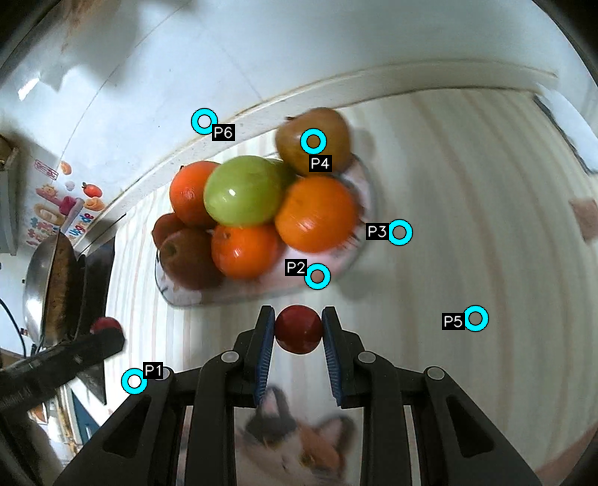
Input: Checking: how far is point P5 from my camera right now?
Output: 13.5 cm
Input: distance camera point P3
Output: 18.4 cm
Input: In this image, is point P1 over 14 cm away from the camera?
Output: Yes
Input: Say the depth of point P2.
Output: 18.1 cm
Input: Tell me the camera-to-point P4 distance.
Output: 15.8 cm
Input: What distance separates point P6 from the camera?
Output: 28.4 cm
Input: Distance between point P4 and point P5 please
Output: 18.6 cm
